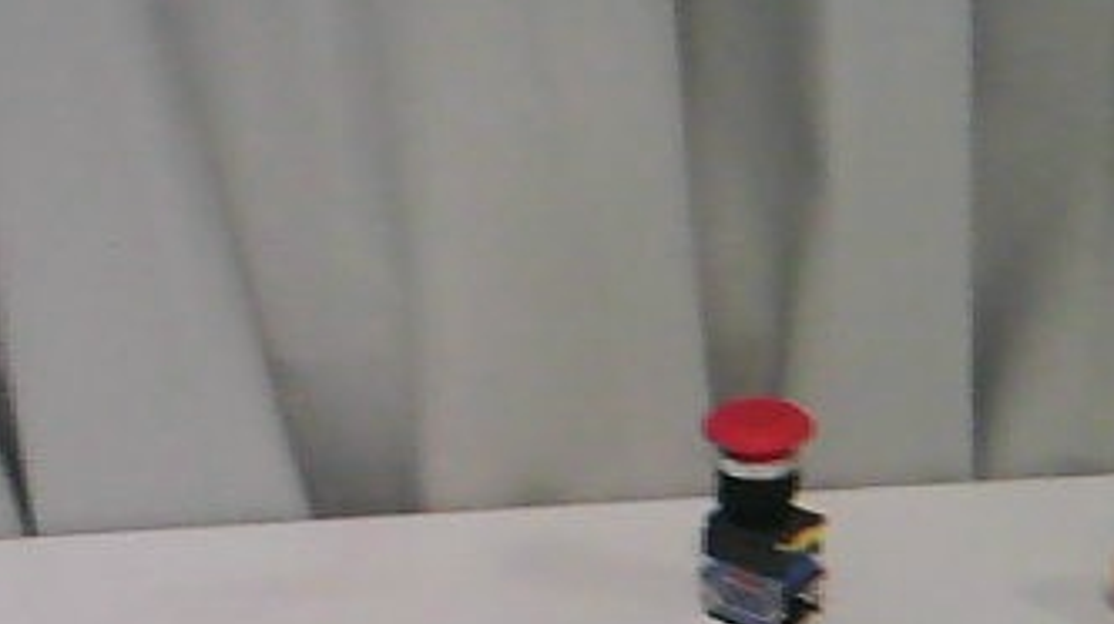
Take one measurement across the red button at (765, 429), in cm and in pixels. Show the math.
Physical size ≈ 3.6 cm
Endpoints: (706, 429), (813, 429)
Size in pixels = 813 − 706 = 107 px
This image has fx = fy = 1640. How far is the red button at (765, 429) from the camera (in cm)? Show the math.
Depth = focal length × physical size ÷ size in pixels = 1640 × 3.6 ÷ 107 = 55.2 cm
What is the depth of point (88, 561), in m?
0.656
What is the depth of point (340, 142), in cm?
63.2
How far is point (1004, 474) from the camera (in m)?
0.693
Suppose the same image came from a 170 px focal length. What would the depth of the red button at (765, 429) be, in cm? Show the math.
Depth = focal length × physical size ÷ size in pixels = 170 × 3.6 ÷ 107 = 5.7 cm
